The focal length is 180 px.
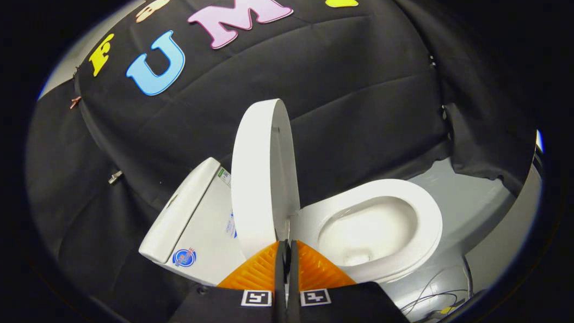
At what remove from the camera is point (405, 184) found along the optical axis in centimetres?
39.6

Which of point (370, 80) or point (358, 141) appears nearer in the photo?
point (370, 80)

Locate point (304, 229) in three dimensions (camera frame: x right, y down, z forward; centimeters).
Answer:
(4.7, 20.7, 44.6)

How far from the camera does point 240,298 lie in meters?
0.056

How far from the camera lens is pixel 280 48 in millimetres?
526

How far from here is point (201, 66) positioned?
1.766 ft

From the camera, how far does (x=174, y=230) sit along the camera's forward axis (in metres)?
0.273

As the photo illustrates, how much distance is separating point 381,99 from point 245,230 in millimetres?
749

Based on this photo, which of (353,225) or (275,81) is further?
(275,81)

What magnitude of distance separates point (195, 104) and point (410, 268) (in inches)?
34.70

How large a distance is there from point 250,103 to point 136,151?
67.9 centimetres

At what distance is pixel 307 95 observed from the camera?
625 mm

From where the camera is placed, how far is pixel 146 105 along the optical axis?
1.922 feet

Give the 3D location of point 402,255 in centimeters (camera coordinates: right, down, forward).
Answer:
(23.5, 21.3, 25.5)

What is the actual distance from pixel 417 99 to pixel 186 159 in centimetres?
111.3

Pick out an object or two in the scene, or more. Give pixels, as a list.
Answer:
- tank (193,225)
- pale grey floor (467,197)
- bowl (369,229)
- open seat ring (426,225)

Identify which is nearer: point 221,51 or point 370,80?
point 221,51

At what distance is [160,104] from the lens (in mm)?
596
